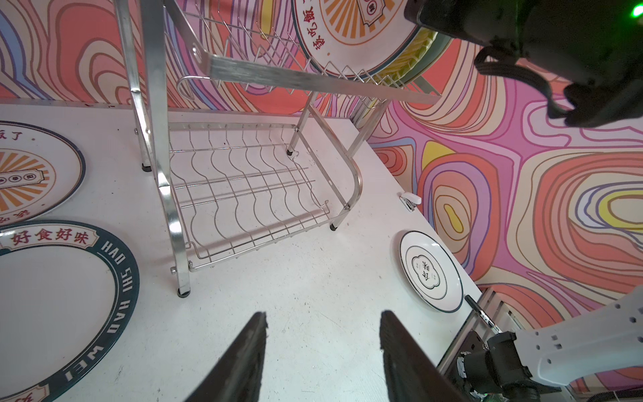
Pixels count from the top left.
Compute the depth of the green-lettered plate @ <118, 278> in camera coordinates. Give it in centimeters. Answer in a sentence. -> The green-lettered plate @ <118, 278> is at a depth of 29.5 centimeters.
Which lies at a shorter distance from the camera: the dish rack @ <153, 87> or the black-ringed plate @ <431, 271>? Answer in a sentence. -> Depth-wise, of the dish rack @ <153, 87> and the black-ringed plate @ <431, 271>, the nearer is the dish rack.
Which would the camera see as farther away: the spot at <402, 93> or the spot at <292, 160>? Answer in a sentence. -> Of the spot at <402, 93> and the spot at <292, 160>, the camera is farther from the spot at <292, 160>.
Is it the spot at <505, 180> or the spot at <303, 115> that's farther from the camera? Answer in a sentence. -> Of the spot at <505, 180> and the spot at <303, 115>, the camera is farther from the spot at <505, 180>.
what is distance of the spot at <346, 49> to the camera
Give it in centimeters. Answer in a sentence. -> The z-distance from the camera to the spot at <346, 49> is 28.8 centimeters.
